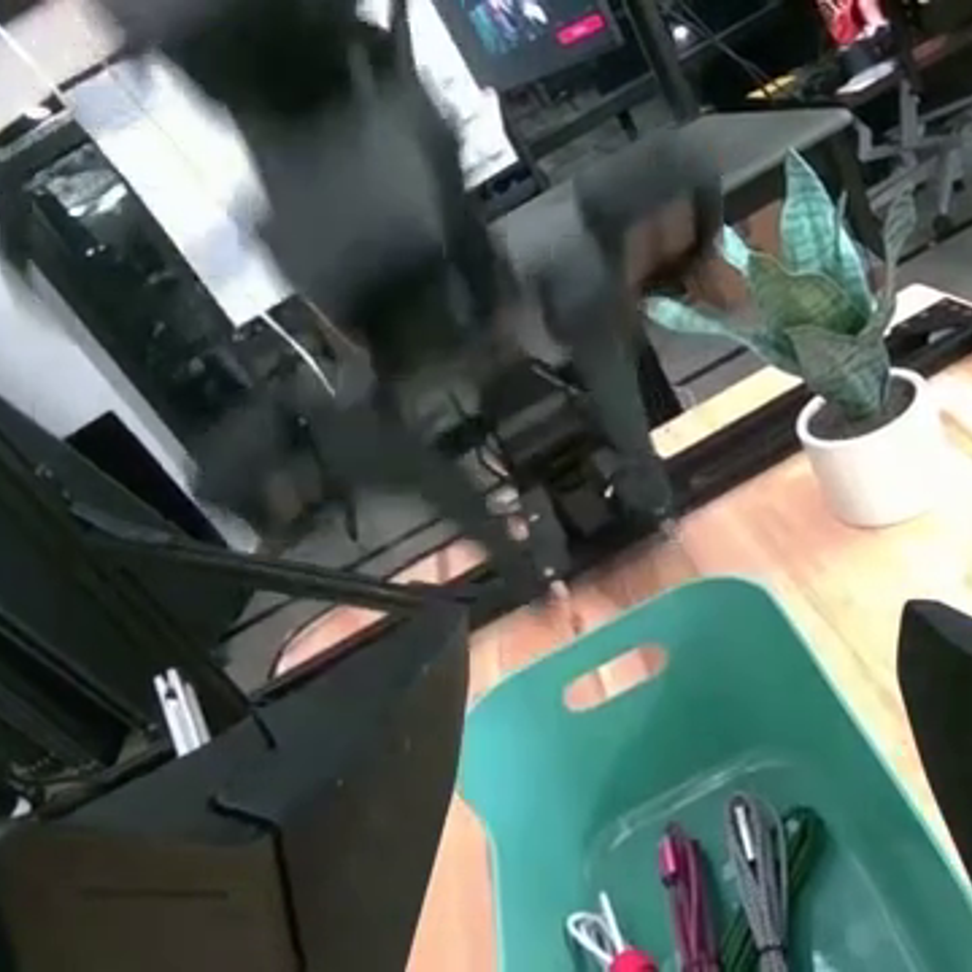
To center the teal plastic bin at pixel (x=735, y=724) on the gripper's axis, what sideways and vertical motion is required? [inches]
2.3 in right; 9.4 in down
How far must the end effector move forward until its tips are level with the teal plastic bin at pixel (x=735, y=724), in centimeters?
roughly 31.4 cm
